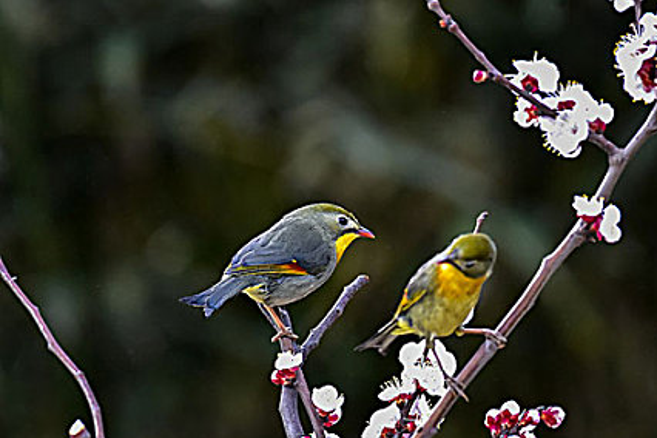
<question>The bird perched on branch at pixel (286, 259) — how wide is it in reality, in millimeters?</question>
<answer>Approx. 54 millimeters.</answer>
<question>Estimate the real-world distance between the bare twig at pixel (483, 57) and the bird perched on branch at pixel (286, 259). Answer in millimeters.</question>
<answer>Approx. 218 millimeters.</answer>
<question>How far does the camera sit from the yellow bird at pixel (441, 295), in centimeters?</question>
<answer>Approx. 96.7 centimeters.</answer>
